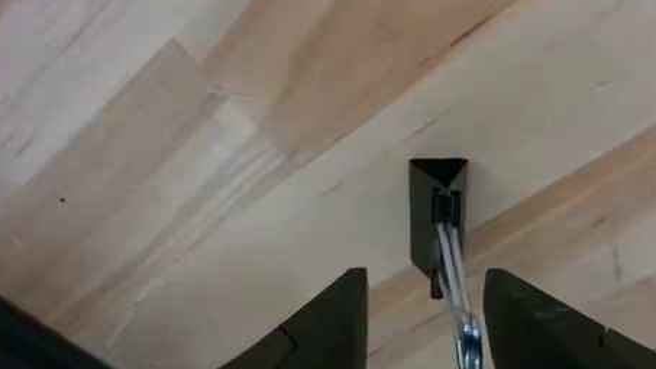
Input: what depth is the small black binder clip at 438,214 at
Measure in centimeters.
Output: 9
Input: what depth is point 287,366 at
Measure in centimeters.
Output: 6
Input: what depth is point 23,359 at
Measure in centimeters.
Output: 14
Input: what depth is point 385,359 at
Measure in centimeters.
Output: 13
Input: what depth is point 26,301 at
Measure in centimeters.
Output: 14
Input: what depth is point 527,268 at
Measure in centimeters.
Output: 10
